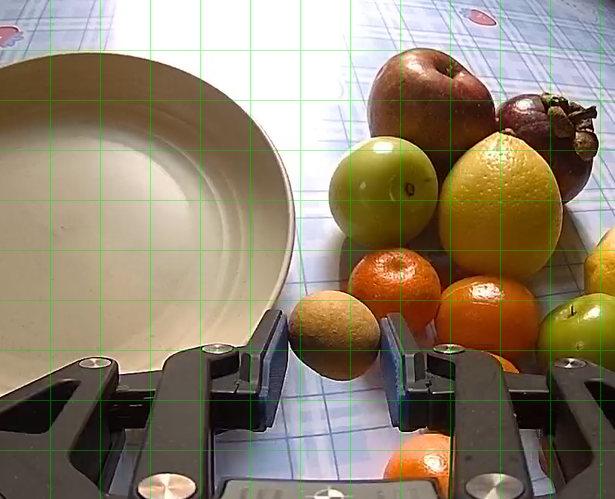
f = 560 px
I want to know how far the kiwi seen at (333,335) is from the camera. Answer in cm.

14.5 cm.

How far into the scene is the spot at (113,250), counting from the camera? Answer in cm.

22.2 cm.

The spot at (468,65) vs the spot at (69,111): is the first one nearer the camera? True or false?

False.

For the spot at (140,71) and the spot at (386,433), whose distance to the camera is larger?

The spot at (140,71).

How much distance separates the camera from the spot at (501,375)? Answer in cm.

9.5 cm.

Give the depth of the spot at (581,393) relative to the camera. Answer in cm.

8.4 cm.

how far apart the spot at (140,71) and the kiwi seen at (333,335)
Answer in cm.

18.1 cm.

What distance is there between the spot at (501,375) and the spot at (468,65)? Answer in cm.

30.4 cm.

